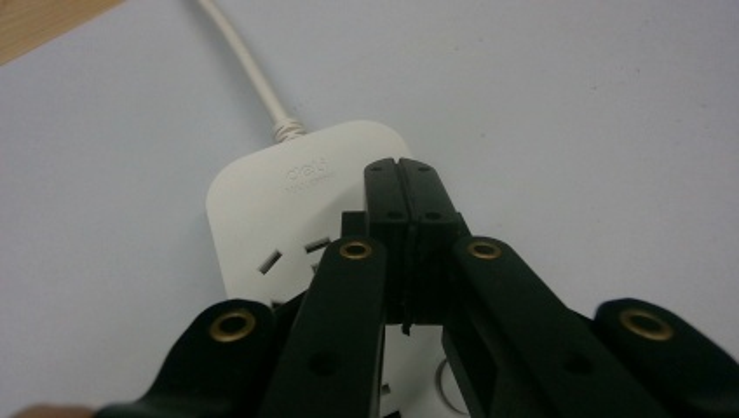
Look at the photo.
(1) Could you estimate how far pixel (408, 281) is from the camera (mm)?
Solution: 85 millimeters.
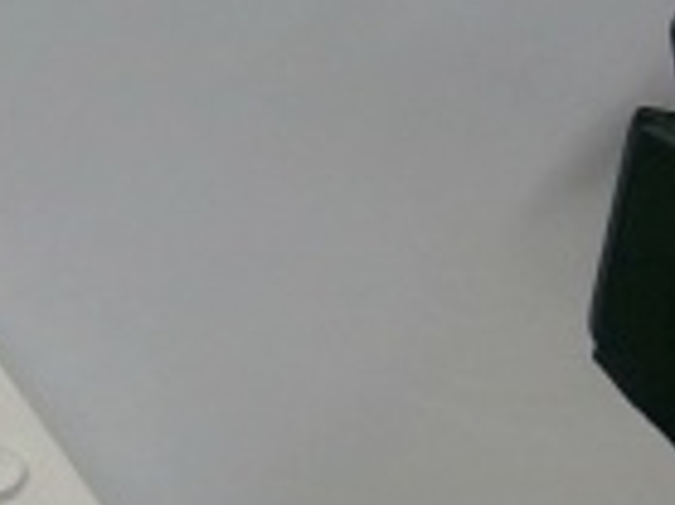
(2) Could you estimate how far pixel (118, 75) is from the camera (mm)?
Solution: 425 millimeters.
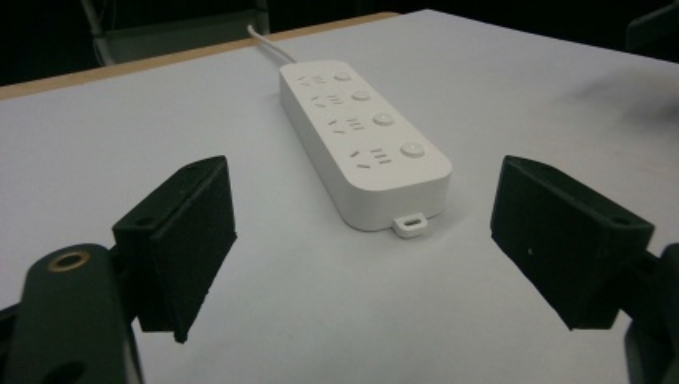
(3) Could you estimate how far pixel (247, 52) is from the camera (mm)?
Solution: 455 millimeters.
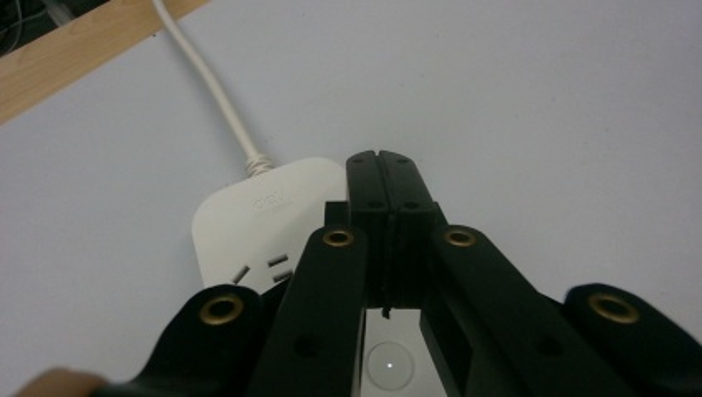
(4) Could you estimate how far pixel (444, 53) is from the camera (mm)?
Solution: 229 millimeters.
